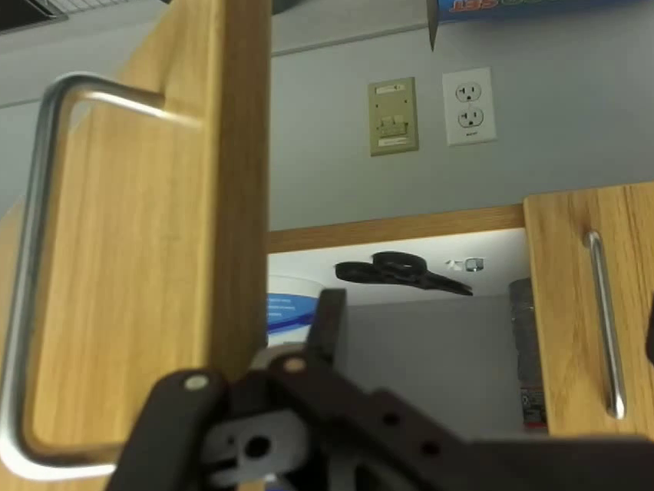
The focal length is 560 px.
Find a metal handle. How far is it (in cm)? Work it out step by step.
Location: (601, 281)
Opposite edges: (593, 230), (619, 419)
Size in the image = √((619 − 593)² + (419 − 230)²) = 191 px
True size ≈ 11.1 cm
Depth = focal length × true size ÷ size in the image = 560 × 11.1 ÷ 191 = 32.5 cm
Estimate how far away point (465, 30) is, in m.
0.821
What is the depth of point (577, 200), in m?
0.364
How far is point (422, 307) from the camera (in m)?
0.668
